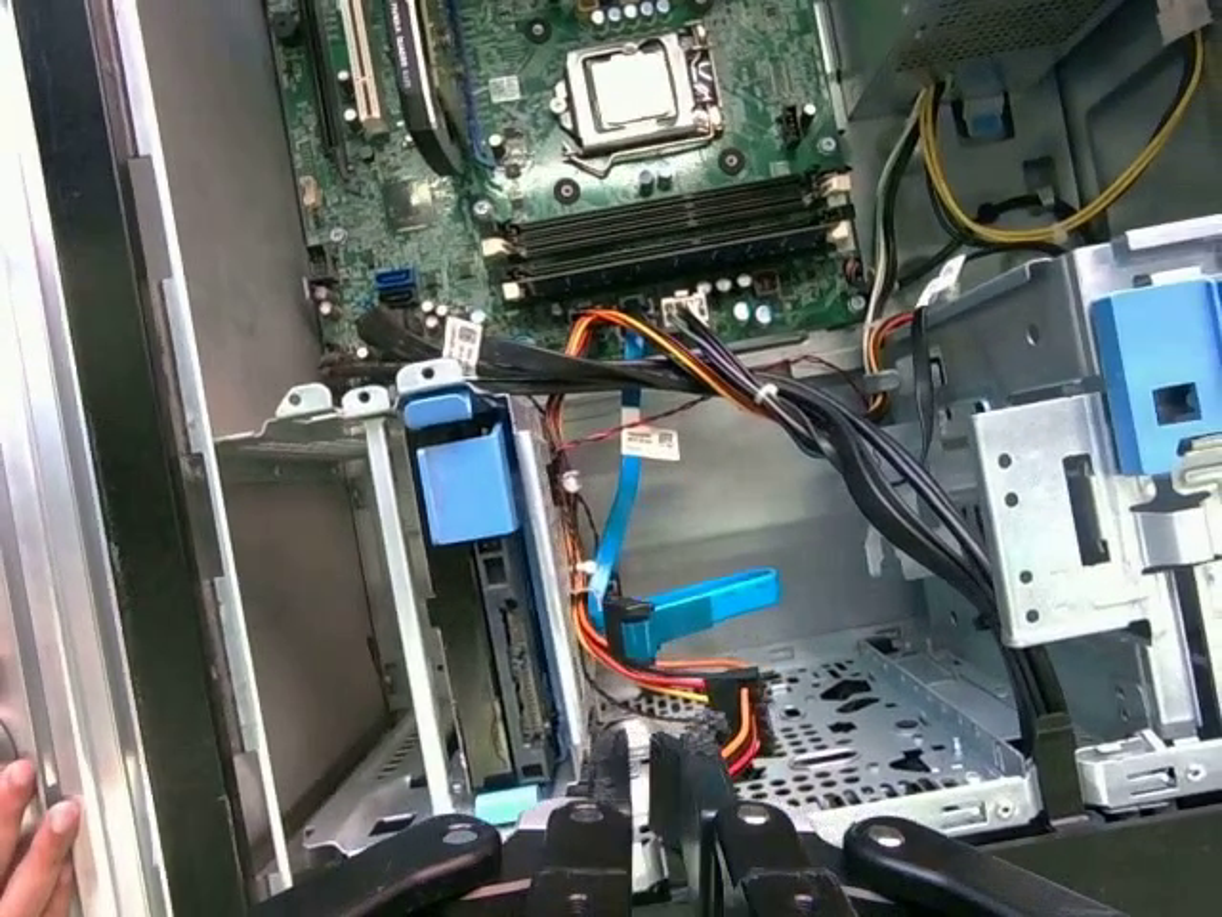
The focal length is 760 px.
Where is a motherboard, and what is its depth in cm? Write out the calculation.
Location: (516, 163)
Edge pixels: (297, 178), (846, 156)
Size in pixels = sqrt((846 - 297)**2 + (178 - 156)**2) = 549 px
Actual size ~ 24.5 cm
Depth = focal length * actual size / size in pixels = 760 * 24.5 / 549 = 33.9 cm
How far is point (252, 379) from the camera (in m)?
0.269
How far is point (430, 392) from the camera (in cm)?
19.9
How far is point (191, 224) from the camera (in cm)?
24.9
